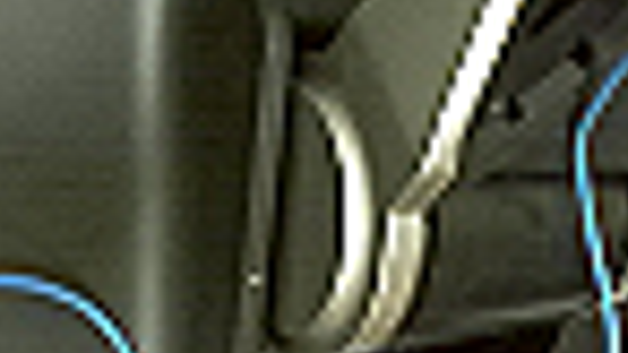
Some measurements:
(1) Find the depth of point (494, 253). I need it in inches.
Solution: About 11.6 in.
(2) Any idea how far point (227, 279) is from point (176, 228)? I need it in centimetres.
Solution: About 2.9 cm.
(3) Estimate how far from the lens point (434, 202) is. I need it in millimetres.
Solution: About 276 mm.
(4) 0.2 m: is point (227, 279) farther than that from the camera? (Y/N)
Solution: Y.
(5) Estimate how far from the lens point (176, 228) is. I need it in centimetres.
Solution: About 31.9 cm.
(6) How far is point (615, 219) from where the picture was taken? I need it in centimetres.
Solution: About 32.9 cm.
